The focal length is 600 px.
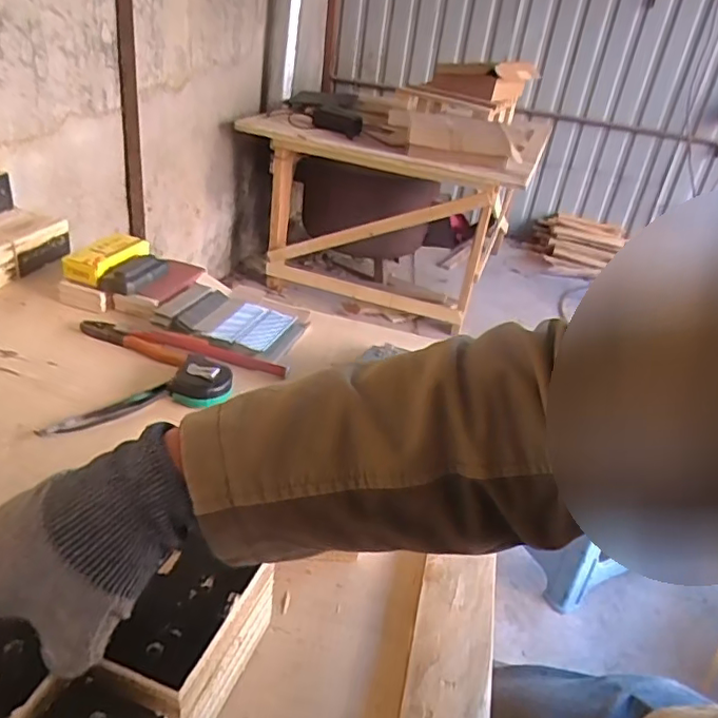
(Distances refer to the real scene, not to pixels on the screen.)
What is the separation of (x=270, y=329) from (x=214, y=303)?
10.2 cm

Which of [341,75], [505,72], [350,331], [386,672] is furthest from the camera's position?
[341,75]

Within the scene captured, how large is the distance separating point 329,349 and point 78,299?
35.3 cm

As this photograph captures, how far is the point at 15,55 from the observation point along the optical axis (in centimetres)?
107.3

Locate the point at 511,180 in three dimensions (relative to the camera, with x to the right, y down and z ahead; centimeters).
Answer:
(44.0, -51.3, 172.0)

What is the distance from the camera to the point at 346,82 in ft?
7.679

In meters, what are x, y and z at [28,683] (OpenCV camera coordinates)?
(-0.179, 0.176, 0.327)

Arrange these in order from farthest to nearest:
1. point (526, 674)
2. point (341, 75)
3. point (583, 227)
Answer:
1. point (583, 227)
2. point (341, 75)
3. point (526, 674)

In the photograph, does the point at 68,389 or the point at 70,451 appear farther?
the point at 68,389

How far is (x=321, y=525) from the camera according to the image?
1.068 ft

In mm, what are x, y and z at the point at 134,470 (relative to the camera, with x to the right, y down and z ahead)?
(-113, 56, 303)

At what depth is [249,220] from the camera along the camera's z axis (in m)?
2.202

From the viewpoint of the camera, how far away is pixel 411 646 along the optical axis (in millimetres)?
458

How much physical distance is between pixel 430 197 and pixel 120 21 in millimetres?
1065

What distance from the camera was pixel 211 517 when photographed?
307 mm

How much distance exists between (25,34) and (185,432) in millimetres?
1109

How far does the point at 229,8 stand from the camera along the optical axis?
5.273 ft

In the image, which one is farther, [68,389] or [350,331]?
[350,331]

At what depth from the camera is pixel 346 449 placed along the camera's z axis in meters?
0.314

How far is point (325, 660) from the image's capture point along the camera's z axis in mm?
453

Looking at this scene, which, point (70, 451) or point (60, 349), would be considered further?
point (60, 349)

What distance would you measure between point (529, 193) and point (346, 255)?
0.892 m

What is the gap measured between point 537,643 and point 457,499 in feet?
3.238
